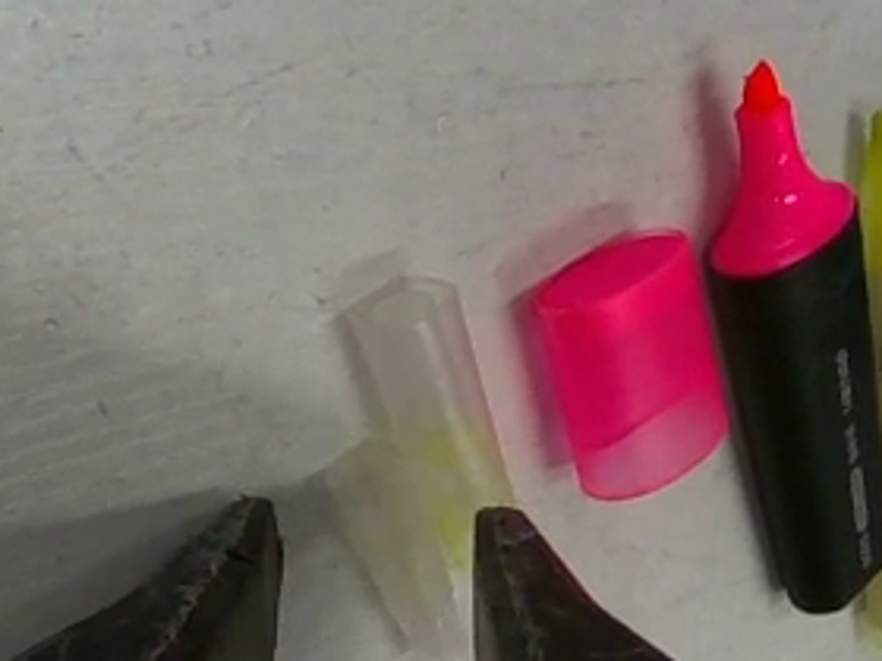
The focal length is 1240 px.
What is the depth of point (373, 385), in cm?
15.7
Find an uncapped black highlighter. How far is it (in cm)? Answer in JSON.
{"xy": [798, 385], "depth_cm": 19.2}
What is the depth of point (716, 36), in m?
0.182
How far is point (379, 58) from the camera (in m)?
0.148
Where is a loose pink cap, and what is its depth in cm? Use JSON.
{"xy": [634, 360], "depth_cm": 16.7}
